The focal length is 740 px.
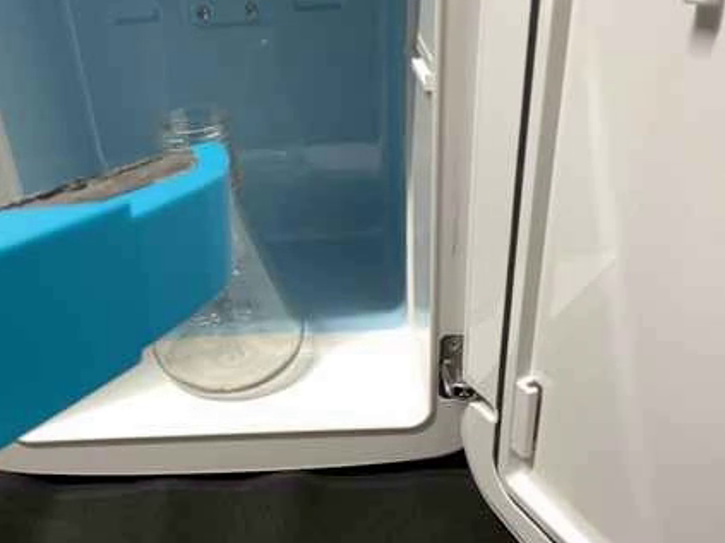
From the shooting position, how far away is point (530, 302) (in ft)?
1.014

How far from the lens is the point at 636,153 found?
246 mm

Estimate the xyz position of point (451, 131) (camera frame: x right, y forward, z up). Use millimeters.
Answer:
(37, 318, 58)

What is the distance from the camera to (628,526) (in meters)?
0.293

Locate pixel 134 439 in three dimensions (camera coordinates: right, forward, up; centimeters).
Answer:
(-12.9, 41.0, -9.5)

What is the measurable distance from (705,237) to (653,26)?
0.063 m

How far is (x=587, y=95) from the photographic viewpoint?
259 millimetres

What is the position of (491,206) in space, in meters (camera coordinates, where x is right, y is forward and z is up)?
(0.052, 0.311, 0.026)

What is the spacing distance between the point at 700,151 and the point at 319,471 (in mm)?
279

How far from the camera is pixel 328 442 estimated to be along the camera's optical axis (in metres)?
0.416

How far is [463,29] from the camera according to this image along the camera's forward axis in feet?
0.982

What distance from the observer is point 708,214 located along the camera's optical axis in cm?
22.8

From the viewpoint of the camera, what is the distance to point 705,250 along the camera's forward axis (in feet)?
0.759

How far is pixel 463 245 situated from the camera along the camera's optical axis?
0.342m
